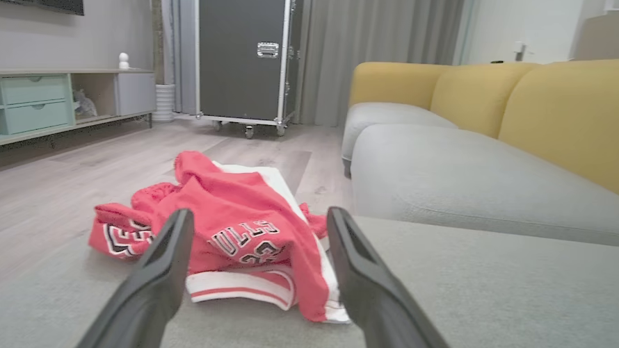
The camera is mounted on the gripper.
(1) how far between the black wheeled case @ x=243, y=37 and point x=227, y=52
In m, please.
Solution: 0.16 metres
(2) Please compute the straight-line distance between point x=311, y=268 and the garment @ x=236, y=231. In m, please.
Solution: 0.07 metres
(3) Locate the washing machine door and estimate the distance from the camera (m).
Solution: not in view
